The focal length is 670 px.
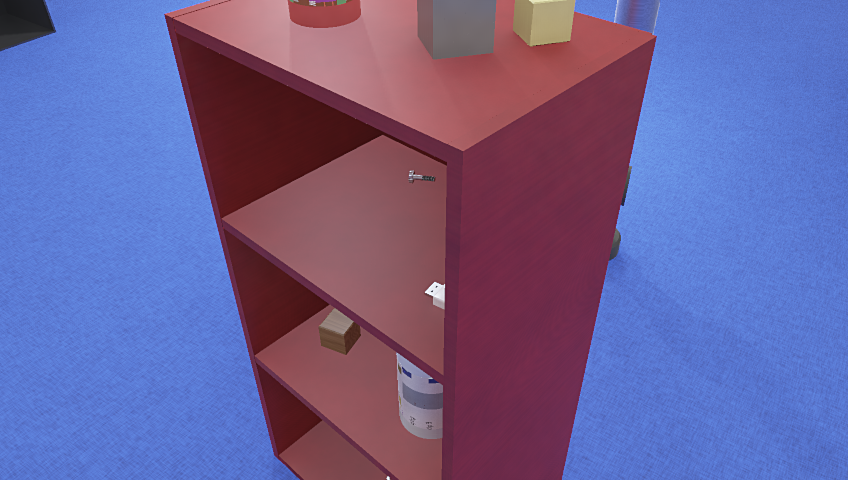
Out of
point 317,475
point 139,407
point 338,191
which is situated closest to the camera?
point 338,191

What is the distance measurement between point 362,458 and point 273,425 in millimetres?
116

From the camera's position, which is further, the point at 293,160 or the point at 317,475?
the point at 317,475

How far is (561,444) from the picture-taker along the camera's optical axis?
71.9cm

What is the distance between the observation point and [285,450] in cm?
83.1

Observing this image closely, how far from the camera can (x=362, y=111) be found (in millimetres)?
383

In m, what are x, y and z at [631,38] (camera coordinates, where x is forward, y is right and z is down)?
(0.451, 0.139, -0.135)

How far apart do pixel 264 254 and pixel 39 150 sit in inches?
43.19

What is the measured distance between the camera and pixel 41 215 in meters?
1.235

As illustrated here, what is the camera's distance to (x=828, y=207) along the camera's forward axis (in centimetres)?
123.7

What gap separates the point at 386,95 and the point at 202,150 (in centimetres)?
23.4

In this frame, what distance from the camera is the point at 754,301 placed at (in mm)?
1046

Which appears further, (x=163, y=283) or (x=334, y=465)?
(x=163, y=283)

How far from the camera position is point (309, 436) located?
2.776 feet

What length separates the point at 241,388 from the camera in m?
0.920

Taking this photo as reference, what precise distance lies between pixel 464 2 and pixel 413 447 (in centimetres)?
40.0

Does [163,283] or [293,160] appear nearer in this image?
[293,160]

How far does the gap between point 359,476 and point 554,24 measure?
580mm

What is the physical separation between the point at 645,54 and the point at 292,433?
0.606 meters

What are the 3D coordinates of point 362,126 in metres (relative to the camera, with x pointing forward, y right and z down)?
(0.686, -0.062, -0.115)

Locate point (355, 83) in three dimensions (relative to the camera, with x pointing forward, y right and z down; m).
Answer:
(0.402, -0.041, -0.093)

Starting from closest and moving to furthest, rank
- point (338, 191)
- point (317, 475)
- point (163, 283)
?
point (338, 191) < point (317, 475) < point (163, 283)

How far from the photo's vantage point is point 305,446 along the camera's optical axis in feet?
2.739
